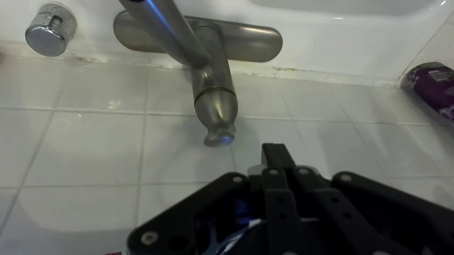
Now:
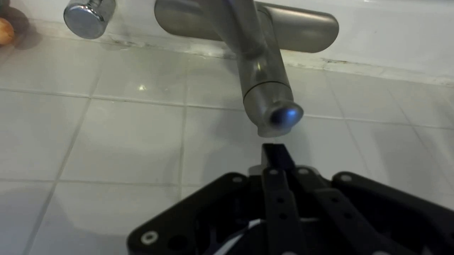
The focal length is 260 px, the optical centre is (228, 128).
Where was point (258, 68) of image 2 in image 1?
[205, 75]
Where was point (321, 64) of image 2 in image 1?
[272, 72]
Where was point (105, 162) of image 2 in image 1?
[68, 167]
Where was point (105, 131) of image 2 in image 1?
[69, 140]
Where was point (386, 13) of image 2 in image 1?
[321, 26]
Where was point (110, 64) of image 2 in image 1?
[73, 80]
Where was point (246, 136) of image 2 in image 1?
[203, 138]
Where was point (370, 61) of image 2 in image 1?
[315, 68]
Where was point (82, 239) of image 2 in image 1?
[46, 236]
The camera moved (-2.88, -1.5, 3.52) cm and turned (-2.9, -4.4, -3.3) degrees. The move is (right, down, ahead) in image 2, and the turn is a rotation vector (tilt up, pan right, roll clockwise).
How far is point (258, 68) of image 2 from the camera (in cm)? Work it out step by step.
In image 1: (205, 75)
Lens distortion: small
Without the rotation = (205, 75) rotated by (2.9, 4.4, 3.3) degrees = (228, 61)
Parallax in x = 228 - 258 = -30 px
Pixels from centre = 228 - 228 = 0 px
Depth = (focal length · move right - pixels from centre · move ahead) / parallax = (260 · (-2.88) - 0 · 3.52) / (-30) = (-748.8 - 0) / (-30) = -748.8 / (-30) = 25.0 cm
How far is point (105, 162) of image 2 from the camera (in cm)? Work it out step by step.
In image 1: (68, 167)
Lens distortion: small
Without the rotation = (68, 167) rotated by (2.9, 4.4, 3.3) degrees = (94, 144)
Parallax in y = 144 - 162 = -18 px
Pixels from centre = 144 - 128 = 16 px
Depth = (focal length · move down - pixels from centre · move ahead) / parallax = (260 · (-1.5) - 16 · 3.52) / (-18) = (-390 - 56.32) / (-18) = -446.32 / (-18) = 24.8 cm
